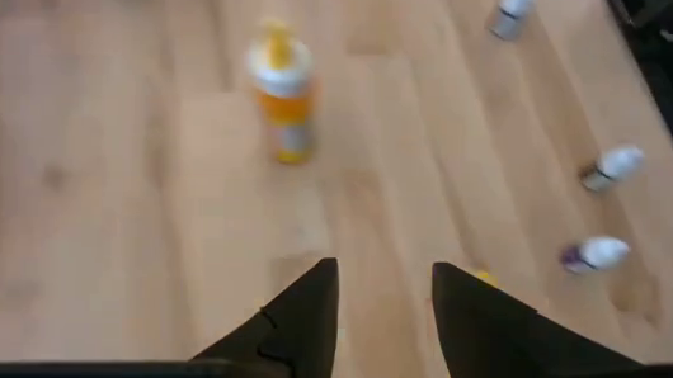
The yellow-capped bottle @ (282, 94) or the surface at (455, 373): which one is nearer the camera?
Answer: surface at (455, 373)
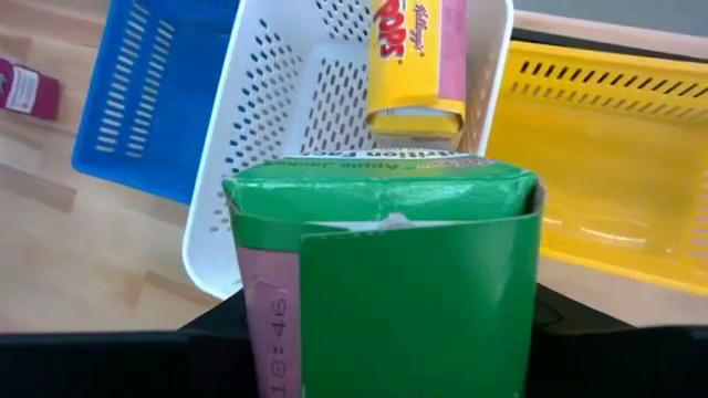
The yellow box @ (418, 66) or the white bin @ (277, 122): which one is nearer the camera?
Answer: yellow box
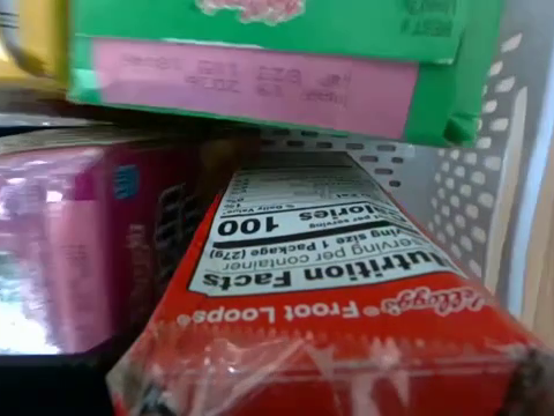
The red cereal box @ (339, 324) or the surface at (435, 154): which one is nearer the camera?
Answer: red cereal box @ (339, 324)
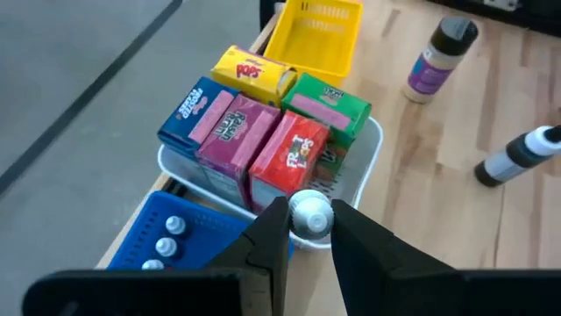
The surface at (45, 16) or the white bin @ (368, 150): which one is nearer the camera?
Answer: white bin @ (368, 150)
